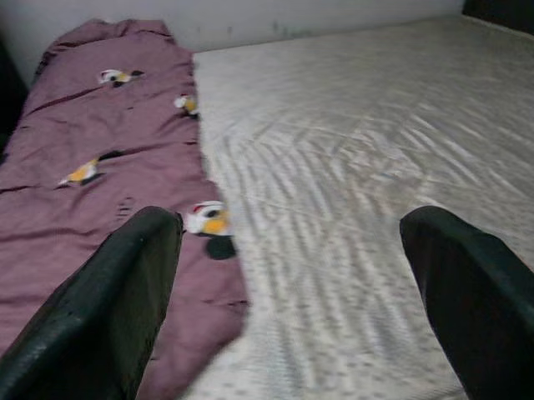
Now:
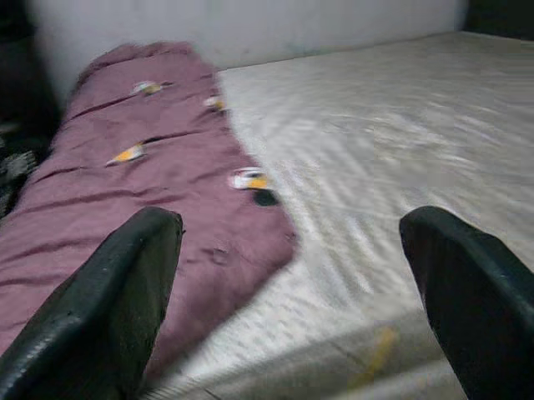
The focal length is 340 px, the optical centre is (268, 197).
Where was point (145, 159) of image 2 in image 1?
[99, 183]
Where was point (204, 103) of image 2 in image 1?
[174, 104]
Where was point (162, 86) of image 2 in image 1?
[131, 76]
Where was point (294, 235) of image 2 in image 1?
[244, 301]
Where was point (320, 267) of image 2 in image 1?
[267, 345]
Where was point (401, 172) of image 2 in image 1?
[370, 216]
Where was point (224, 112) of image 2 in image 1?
[194, 117]
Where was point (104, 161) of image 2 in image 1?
[56, 179]
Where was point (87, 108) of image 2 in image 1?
[46, 102]
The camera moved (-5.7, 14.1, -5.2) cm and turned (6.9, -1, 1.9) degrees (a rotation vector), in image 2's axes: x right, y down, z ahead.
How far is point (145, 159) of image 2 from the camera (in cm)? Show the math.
Match in image 1: (99, 183)
Lens distortion: small
With the camera's turn undone = (99, 183) rotated by (-6.9, 1, -1.9) degrees = (106, 229)
Shift in y = 229 − 159 = 70 px
Pixels from centre = 229 − 197 = 32 px
Depth = (focal length × move down − pixels from centre × move ahead) / shift = (340 × 14.1 − 32 × (-5.2)) / 70 = (4794 − (-166.4)) / 70 = 4960.4 / 70 = 70.9 cm
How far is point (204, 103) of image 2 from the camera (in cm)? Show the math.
Match in image 1: (174, 104)
Lens distortion: small
With the camera's turn undone = (174, 104) rotated by (-6.9, 1, -1.9) degrees = (180, 150)
Shift in y = 150 − 103 = 47 px
Pixels from centre = 150 − 197 = -47 px
Depth = (focal length × move down − pixels from centre × move ahead) / shift = (340 × 14.1 − (-47) × (-5.2)) / 47 = (4794 − 244.4) / 47 = 4549.6 / 47 = 96.8 cm
